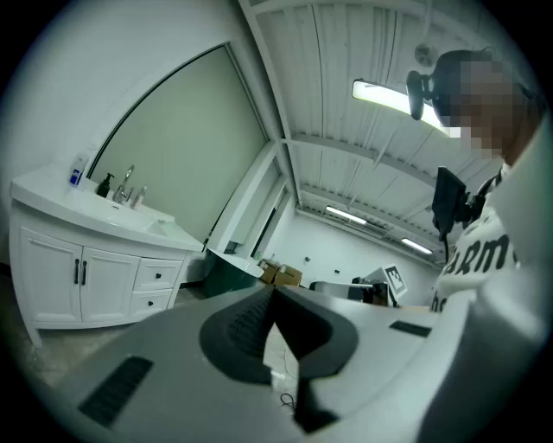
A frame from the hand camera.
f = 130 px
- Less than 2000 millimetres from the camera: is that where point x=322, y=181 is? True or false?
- False.
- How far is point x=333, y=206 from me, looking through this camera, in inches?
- Approximately 143.6 inches.
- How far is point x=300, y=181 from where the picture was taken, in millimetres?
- Approximately 3388 millimetres.
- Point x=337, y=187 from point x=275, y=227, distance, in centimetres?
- Approximately 186.2 centimetres.
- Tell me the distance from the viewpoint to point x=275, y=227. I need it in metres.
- Approximately 3.381 metres.
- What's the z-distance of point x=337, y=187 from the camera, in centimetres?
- Approximately 292.6 centimetres.
